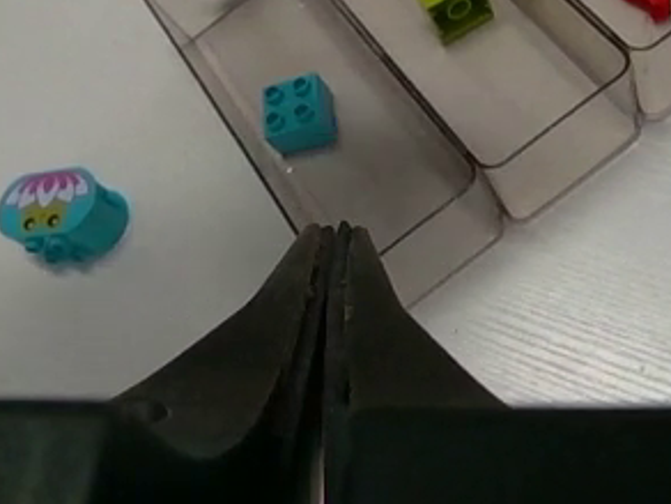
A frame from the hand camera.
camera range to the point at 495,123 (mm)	439
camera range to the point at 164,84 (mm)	530
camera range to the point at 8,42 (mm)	595
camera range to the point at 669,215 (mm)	393
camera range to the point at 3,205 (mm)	496
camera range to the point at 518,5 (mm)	456
